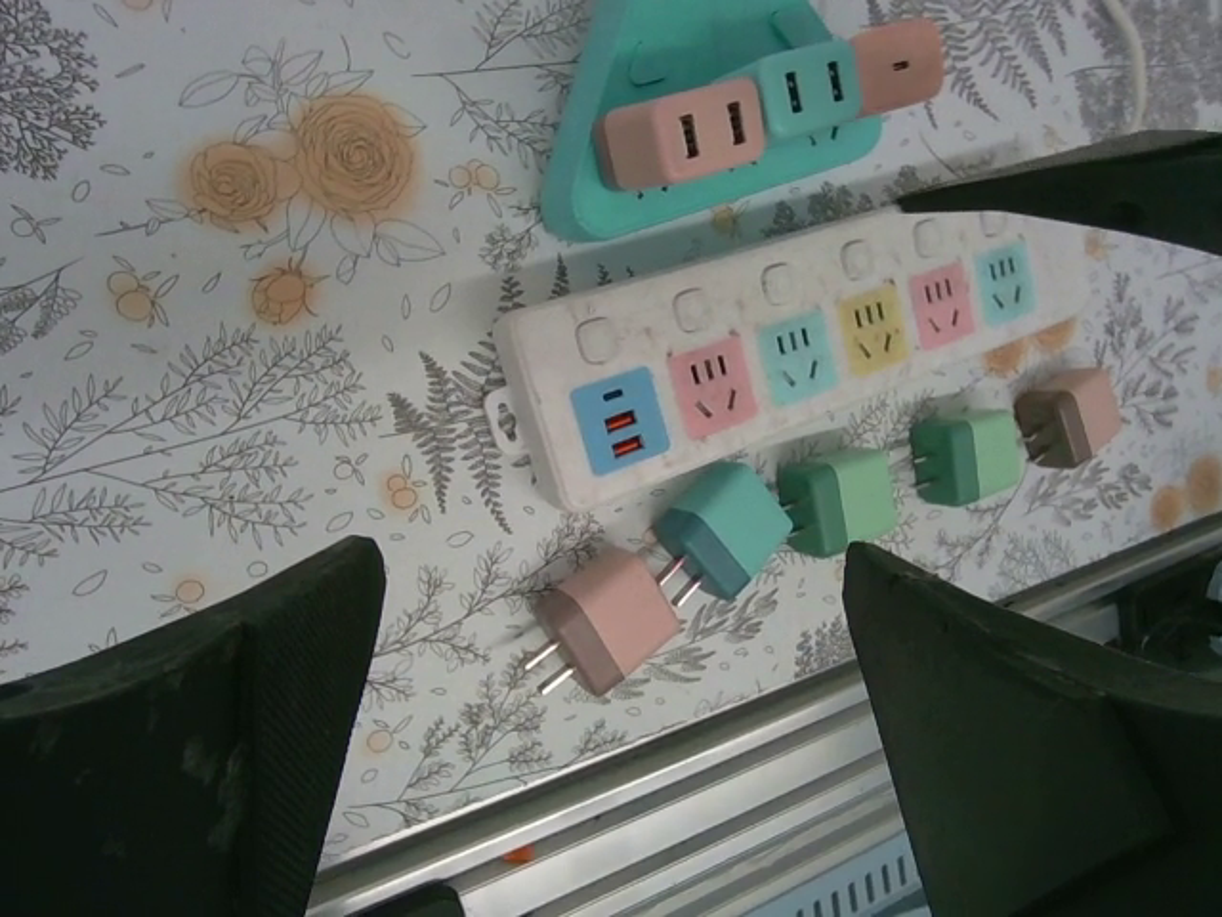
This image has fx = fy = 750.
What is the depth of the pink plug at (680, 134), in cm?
21.7
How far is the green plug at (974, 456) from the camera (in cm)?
36.8
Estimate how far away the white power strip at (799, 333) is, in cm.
31.2
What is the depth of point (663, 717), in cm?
33.4
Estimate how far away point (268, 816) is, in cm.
10.1
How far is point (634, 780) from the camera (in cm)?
33.1
